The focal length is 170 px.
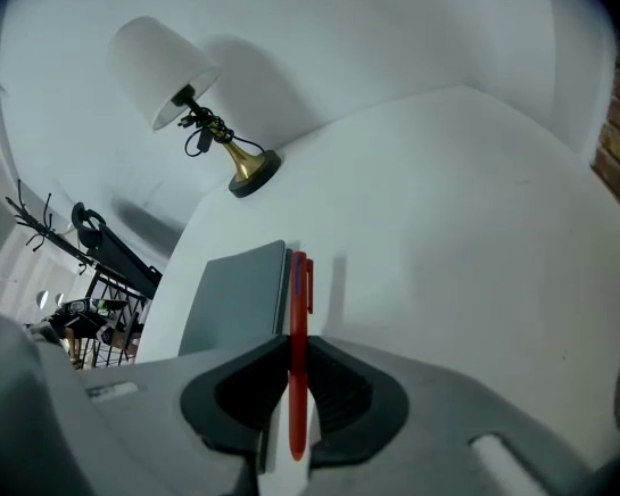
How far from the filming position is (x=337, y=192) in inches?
8.46

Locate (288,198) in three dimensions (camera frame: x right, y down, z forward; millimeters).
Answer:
(-33, -77, 260)

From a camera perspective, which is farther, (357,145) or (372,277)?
(357,145)

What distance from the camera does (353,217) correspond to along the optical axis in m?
0.183

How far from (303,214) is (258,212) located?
0.320 ft

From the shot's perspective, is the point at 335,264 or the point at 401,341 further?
the point at 335,264

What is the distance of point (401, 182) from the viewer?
0.583 ft

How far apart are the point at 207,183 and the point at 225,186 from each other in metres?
0.117

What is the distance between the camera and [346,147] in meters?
0.265

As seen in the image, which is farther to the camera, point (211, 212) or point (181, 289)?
point (211, 212)

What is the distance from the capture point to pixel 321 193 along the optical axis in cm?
22.8

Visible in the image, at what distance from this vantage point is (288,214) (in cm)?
23.8

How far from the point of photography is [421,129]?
20.9cm

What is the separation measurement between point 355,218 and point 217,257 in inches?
8.93

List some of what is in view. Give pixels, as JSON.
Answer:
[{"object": "red pen", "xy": [300, 298]}]

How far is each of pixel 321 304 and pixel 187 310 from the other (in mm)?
234

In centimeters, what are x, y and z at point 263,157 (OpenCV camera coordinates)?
(-10.0, -19.9, 34.3)

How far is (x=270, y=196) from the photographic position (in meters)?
0.290
